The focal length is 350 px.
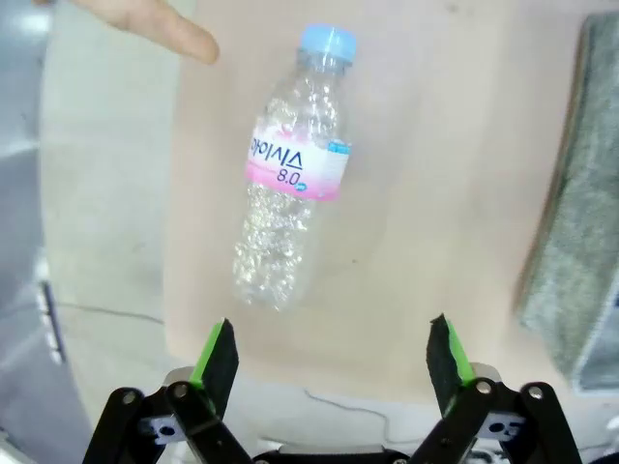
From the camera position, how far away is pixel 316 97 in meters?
0.18

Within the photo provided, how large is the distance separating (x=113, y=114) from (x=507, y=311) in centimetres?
44.8

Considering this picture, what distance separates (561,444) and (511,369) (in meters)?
0.24

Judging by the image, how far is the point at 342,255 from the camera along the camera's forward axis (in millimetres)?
245

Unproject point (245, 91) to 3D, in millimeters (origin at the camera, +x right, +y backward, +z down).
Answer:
(-43, -213, -95)

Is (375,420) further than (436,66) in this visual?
Yes

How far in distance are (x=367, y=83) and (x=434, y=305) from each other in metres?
0.17

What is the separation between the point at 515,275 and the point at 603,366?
0.12 meters

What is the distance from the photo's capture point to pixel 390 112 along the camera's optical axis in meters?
0.21

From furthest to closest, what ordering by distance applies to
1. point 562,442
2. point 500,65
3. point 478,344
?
point 478,344 → point 500,65 → point 562,442

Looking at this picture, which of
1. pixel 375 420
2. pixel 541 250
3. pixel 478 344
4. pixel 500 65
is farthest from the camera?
pixel 375 420

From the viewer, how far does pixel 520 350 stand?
0.855ft

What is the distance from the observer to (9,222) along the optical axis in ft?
1.57

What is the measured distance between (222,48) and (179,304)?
19.9 centimetres

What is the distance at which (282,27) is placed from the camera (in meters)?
0.20

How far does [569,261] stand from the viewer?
0.627 ft

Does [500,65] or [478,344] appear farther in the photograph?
[478,344]

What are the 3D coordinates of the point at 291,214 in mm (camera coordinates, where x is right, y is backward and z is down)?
(-11, -194, -13)

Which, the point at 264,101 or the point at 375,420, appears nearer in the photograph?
the point at 264,101

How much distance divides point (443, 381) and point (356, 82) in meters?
0.18

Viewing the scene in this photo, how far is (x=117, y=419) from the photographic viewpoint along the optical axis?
7.9 centimetres

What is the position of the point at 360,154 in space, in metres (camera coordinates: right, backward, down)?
(0.031, -0.221, -0.054)

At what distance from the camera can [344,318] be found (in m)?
0.26
